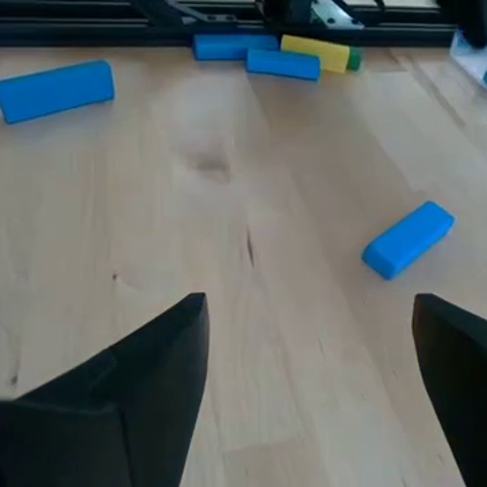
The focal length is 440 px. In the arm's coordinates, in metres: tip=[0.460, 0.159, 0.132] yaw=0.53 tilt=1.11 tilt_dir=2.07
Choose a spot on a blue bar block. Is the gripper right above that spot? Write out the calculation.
Blue bar block: at (280, 62)
Spot straight below the gripper: (274, 472)
Error right in the image ≈ 0.005 m
Error up in the image ≈ 0.378 m
Image right, in the arm's axes = (cos(yaw), sin(yaw)) = (cos(0.53), sin(0.53)) = (0.863, 0.506)
Image up, in the arm's axes = (-sin(yaw), cos(yaw)) = (-0.506, 0.863)
Move = error right × image right + error up × image up = 0.005 × (0.863, 0.506) + 0.378 × (-0.506, 0.863) = (-0.187, 0.329) m
Goal = tip + move = (0.460, 0.159) + (-0.187, 0.329) = (0.273, 0.488) m
Distance to move = √((-0.187)² + 0.329²) = 0.378 m
Lined up (within 0.02 m)? 0.378 ≥ 0.02, so no
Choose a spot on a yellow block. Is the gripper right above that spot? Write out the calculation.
Yellow block: at (332, 53)
Spot straight below the gripper: (274, 472)
Error right in the image ≈ 0.060 m
Error up in the image ≈ 0.403 m
Image right, in the arm's axes = (cos(yaw), sin(yaw)) = (cos(0.53), sin(0.53)) = (0.863, 0.506)
Image up, in the arm's axes = (-sin(yaw), cos(yaw)) = (-0.506, 0.863)
Move = error right × image right + error up × image up = 0.060 × (0.863, 0.506) + 0.403 × (-0.506, 0.863) = (-0.152, 0.378) m
Goal = tip + move = (0.460, 0.159) + (-0.152, 0.378) = (0.308, 0.537) m
Distance to move = √((-0.152)² + 0.378²) = 0.407 m
Lined up (within 0.02 m)? 0.407 ≥ 0.02, so no
